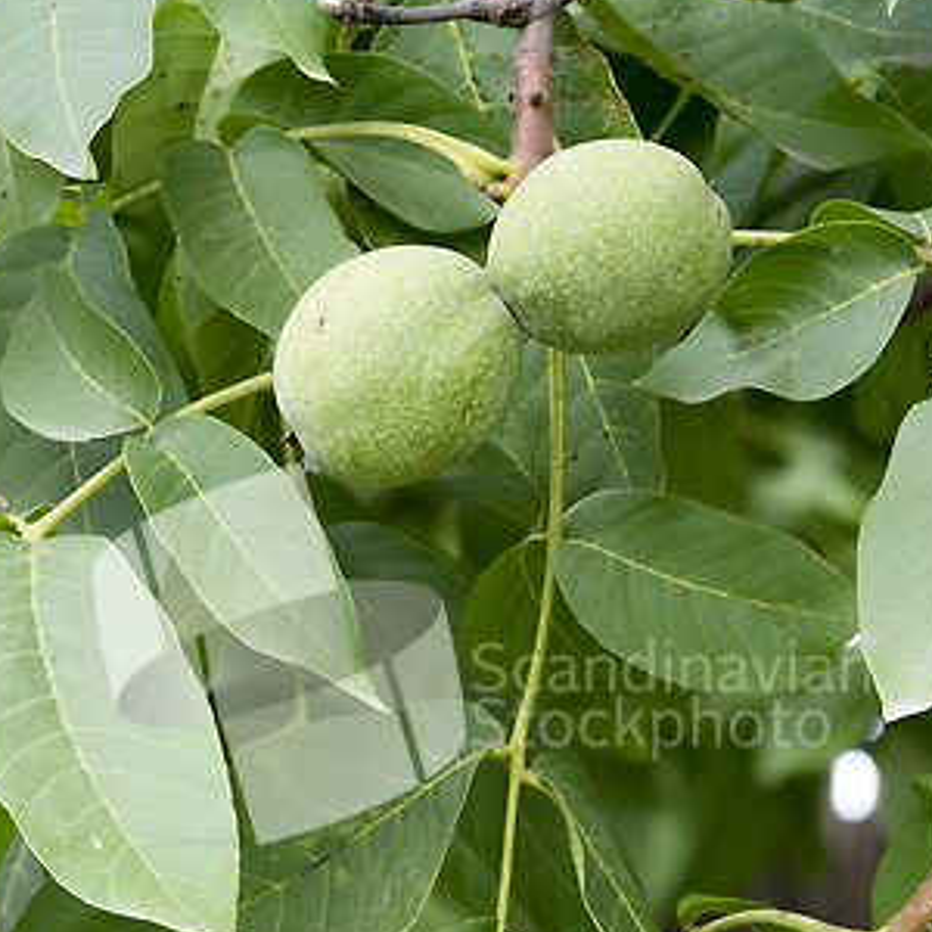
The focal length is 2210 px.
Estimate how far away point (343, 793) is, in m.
0.473
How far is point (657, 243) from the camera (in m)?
0.409
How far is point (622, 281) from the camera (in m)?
0.409
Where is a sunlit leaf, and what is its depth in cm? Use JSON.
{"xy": [750, 66], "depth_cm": 52.2}
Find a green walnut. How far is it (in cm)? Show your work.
Location: (396, 365)
Edge pixels: (302, 442), (492, 290)
Span in pixels = √((492 − 302)² + (442 − 290)²) = 243 px
True span ≈ 4.5 cm
Distance from the camera = focal length × true span ÷ span in pixels = 2210 × 4.5 ÷ 243 = 40.9 cm
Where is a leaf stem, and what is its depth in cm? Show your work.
Location: (542, 641)
Edge pixels: (498, 921), (560, 355)
Span in pixels = √((560 − 498)² + (921 − 355)²) = 569 px
True span ≈ 12.3 cm
Distance from the camera = focal length × true span ÷ span in pixels = 2210 × 12.3 ÷ 569 = 47.8 cm
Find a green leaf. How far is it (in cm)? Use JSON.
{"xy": [278, 918], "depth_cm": 45.6}
